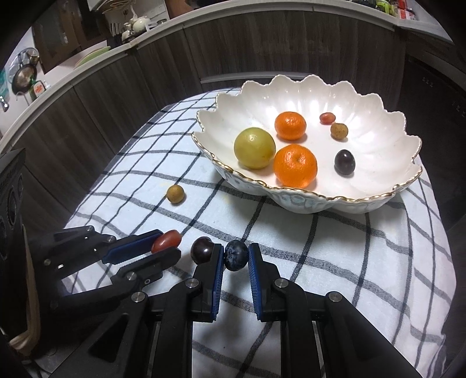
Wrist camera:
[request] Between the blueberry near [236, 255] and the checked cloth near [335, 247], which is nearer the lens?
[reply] The blueberry.
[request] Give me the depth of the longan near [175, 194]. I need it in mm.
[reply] 206 mm.
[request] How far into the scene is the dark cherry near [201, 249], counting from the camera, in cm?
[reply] 14.8 cm.
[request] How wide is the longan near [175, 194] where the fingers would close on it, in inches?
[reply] 0.9 in.
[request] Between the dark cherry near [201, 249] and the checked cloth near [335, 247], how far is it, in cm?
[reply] 12.2 cm.
